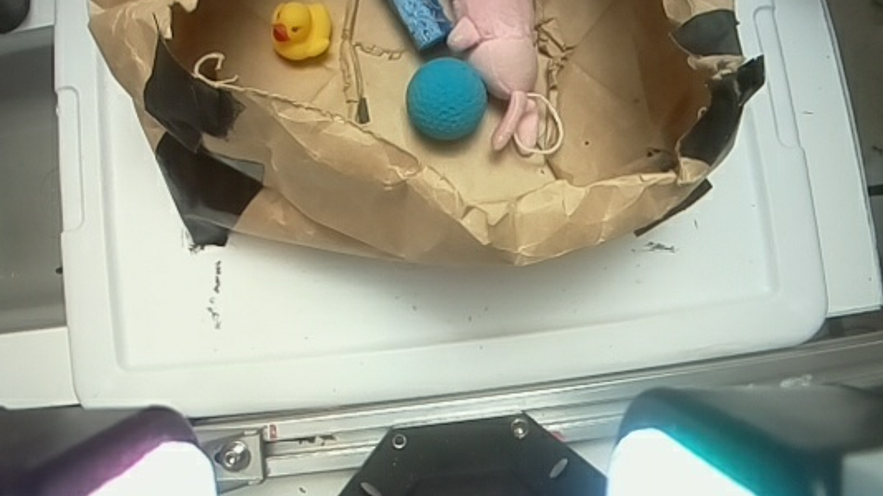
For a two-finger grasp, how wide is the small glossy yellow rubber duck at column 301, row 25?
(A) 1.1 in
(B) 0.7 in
A
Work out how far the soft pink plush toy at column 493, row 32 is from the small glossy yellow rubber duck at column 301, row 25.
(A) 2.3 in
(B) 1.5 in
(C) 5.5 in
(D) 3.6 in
D
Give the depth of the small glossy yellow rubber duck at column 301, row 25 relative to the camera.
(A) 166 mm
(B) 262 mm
B
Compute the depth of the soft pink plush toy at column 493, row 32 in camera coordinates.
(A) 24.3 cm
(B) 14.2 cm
A
